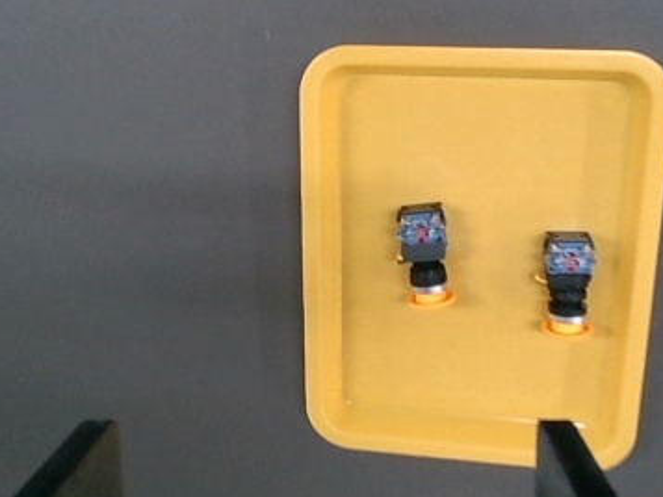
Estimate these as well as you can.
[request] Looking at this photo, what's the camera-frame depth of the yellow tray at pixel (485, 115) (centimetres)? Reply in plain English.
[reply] Seen from the camera, the yellow tray at pixel (485, 115) lies at a depth of 53.4 cm.
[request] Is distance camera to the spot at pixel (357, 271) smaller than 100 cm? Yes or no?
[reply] yes
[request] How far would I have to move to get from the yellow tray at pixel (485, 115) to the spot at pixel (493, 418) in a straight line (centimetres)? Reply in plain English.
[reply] The Euclidean distance from the yellow tray at pixel (485, 115) to the spot at pixel (493, 418) measures 25.7 cm.
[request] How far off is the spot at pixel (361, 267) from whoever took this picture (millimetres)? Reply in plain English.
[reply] The range from the camera to the spot at pixel (361, 267) is 595 mm.
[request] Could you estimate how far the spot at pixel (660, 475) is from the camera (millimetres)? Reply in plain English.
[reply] The spot at pixel (660, 475) is at a depth of 599 mm.
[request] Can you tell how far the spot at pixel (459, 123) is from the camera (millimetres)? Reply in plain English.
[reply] The spot at pixel (459, 123) has a depth from the camera of 540 mm.
